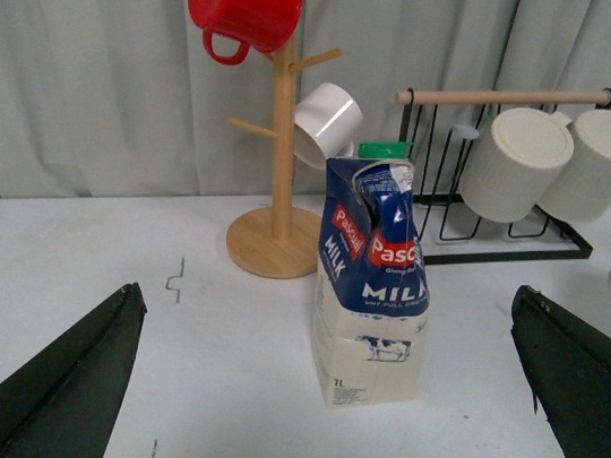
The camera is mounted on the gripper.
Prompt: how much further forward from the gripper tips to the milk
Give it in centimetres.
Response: 13.6

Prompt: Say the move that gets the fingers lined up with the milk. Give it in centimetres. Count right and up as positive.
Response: (+4.9, -12.2)

